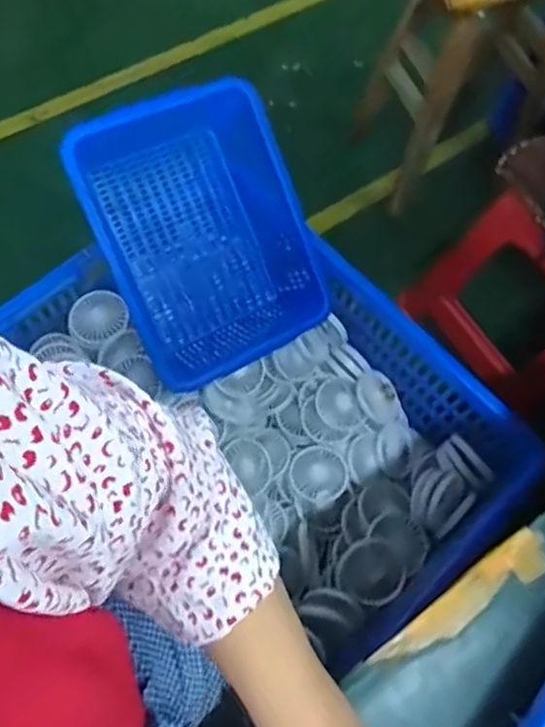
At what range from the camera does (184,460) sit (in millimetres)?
352

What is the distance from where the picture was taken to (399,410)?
39.68 inches

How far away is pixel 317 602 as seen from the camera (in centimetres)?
87.8

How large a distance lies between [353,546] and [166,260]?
49.8cm

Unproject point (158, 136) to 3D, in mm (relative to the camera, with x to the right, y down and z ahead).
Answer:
(-164, -328, 867)

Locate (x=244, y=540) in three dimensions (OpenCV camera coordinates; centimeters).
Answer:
(-1.7, 10.6, 38.3)

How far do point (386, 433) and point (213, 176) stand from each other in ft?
1.57

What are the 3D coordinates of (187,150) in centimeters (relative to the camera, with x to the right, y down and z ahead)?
(-12.6, -31.9, 90.2)

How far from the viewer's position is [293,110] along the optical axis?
4.801 feet

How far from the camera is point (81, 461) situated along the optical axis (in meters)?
0.26

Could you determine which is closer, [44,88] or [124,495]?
[124,495]

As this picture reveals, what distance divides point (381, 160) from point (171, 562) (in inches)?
45.31

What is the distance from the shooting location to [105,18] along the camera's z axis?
5.237 ft

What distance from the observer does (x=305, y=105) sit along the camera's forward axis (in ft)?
4.78

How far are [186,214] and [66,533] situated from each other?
0.79 meters

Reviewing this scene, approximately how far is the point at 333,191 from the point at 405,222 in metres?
0.30

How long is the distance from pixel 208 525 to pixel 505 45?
1211 millimetres

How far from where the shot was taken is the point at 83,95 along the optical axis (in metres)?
1.41

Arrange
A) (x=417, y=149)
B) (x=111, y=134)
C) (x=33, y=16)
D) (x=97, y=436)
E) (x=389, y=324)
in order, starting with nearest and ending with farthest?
(x=97, y=436), (x=111, y=134), (x=389, y=324), (x=417, y=149), (x=33, y=16)

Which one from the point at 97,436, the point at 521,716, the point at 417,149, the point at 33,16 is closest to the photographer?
the point at 97,436

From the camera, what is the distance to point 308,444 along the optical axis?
101.2 cm

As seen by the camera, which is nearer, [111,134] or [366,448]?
[111,134]
